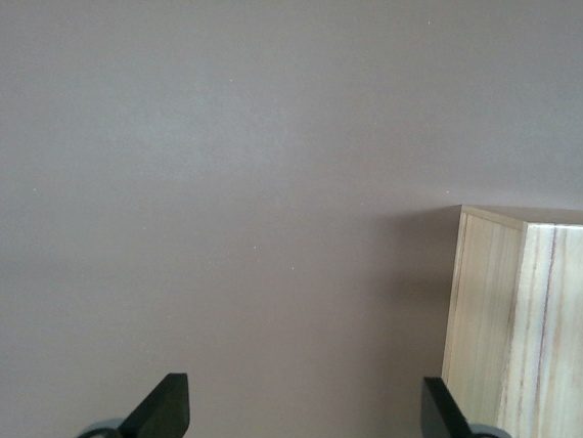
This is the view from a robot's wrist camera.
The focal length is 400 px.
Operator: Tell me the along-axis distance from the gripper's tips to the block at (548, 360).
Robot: 24.4 cm
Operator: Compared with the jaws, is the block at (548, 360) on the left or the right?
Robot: Right
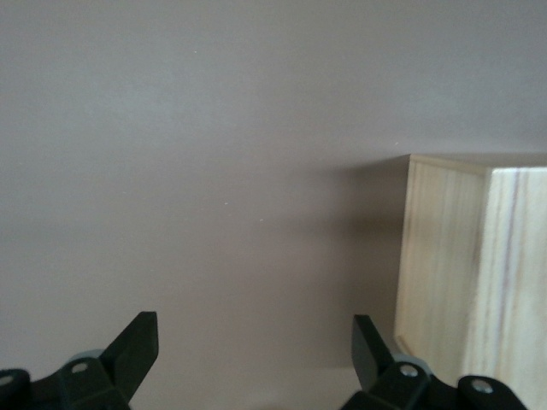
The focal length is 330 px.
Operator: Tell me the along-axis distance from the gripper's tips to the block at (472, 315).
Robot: 21.6 cm
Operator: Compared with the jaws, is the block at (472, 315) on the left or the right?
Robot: Right
